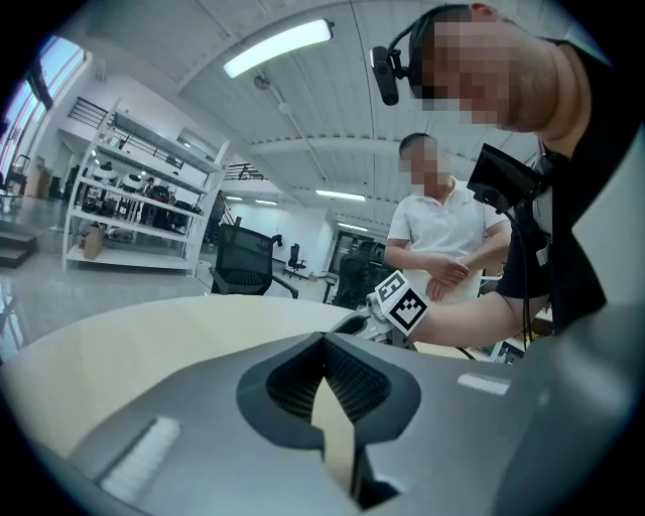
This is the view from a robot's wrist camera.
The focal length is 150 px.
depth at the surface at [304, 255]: 453.8 centimeters
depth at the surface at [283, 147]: 247.3 centimeters
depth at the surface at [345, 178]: 337.7 centimeters
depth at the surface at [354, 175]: 312.5 centimeters
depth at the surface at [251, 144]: 276.2 centimeters
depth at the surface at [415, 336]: 24.8 centimeters
